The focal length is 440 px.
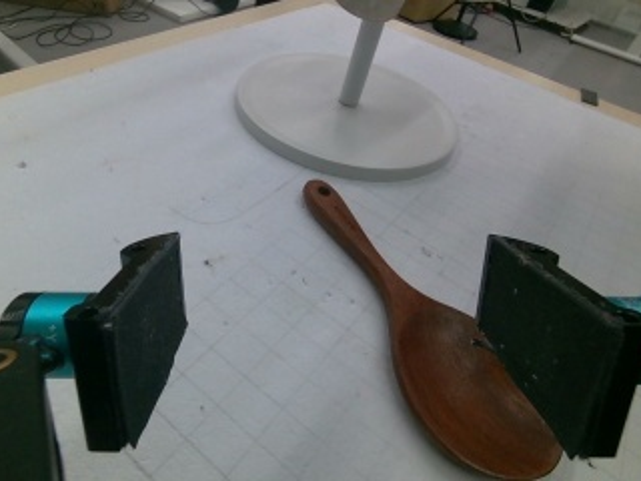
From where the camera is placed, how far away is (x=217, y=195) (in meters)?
0.301

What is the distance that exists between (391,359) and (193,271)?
122 millimetres

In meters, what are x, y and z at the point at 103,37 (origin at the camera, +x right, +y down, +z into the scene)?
(-0.912, -0.854, 1.750)

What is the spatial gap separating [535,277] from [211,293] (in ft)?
0.619

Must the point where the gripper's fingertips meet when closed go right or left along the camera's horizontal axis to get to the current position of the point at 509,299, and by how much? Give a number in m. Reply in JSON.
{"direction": "right", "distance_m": 0.038}

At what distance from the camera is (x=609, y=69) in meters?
2.615

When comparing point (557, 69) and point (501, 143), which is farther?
point (557, 69)

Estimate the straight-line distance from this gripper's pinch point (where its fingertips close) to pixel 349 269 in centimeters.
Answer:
16.3

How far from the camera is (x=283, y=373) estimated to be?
217 mm

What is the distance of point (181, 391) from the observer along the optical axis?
7.87 inches

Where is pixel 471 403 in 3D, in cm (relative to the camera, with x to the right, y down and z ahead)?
(7.4, 8.1, 22.0)

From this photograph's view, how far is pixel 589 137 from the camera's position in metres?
0.485

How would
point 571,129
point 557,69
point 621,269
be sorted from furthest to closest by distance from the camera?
point 557,69 → point 571,129 → point 621,269

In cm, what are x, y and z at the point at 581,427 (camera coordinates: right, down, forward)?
(4.1, 3.0, 7.2)

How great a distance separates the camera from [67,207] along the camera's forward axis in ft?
0.870

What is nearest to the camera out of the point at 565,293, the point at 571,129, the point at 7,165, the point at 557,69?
the point at 565,293

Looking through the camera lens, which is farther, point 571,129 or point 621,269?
point 571,129

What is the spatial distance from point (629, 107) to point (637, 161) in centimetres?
223.4

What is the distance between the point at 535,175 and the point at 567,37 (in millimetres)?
3054

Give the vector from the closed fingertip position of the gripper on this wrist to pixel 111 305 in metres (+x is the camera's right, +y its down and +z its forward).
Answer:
(-0.035, 0.003, -0.045)

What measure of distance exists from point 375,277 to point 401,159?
13.4 centimetres

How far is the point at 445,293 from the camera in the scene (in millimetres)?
279

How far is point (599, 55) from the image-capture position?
9.075 feet

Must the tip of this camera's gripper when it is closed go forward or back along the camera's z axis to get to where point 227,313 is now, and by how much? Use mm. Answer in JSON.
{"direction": "forward", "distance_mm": 121}

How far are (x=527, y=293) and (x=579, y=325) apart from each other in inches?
0.57

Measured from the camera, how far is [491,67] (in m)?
0.596

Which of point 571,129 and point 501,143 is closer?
point 501,143
